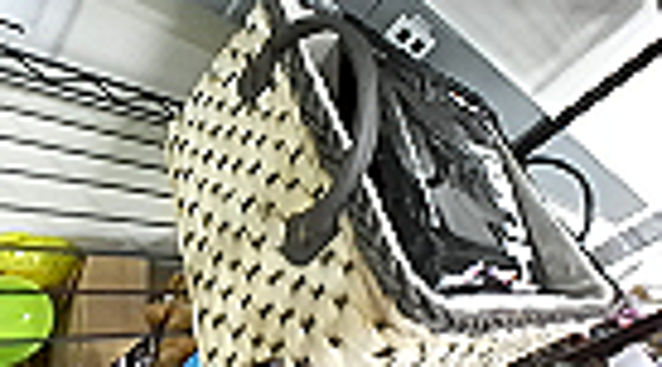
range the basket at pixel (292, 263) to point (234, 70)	0.17m.
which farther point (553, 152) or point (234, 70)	Point (553, 152).
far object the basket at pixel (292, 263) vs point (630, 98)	Point (630, 98).
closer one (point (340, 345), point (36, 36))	Point (340, 345).
